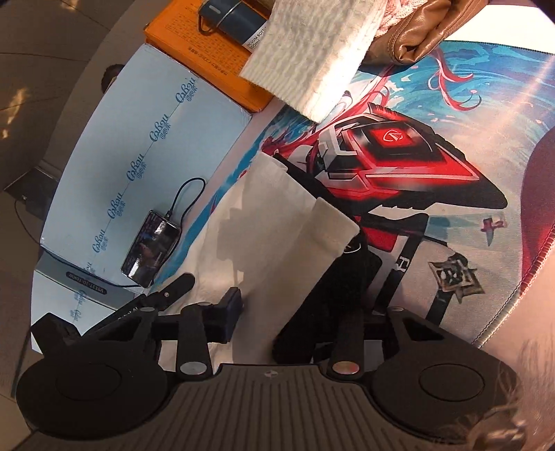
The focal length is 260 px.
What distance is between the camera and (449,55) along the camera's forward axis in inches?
5.86

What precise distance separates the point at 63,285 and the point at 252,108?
57.4 cm

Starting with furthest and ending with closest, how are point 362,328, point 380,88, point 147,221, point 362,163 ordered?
point 147,221, point 380,88, point 362,163, point 362,328

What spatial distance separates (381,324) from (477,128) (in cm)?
13.6

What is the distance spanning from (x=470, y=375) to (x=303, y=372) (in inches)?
1.73

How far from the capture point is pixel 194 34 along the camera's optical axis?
0.356 metres

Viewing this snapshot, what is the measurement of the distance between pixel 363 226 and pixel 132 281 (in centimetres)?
51.9

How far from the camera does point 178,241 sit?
18.73 inches

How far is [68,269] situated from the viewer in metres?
0.487

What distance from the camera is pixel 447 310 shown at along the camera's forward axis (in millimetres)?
95

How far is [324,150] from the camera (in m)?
0.232

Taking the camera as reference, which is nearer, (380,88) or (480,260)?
(480,260)

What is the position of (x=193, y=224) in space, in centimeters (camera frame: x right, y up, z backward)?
(-13.4, 1.2, -44.0)

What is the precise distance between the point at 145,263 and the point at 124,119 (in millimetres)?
289

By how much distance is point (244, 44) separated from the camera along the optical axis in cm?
35.7

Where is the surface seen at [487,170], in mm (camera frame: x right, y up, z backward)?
(120, 34, -102)

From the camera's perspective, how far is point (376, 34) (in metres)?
0.196

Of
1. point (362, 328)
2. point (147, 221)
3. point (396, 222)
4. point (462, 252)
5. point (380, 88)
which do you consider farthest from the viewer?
point (147, 221)

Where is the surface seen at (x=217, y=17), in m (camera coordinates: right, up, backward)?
(-0.085, 0.349, -0.309)

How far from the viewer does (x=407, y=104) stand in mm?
172

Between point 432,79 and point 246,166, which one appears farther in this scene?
point 246,166

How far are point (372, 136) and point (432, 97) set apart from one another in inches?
2.51

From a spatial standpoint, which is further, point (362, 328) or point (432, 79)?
point (432, 79)
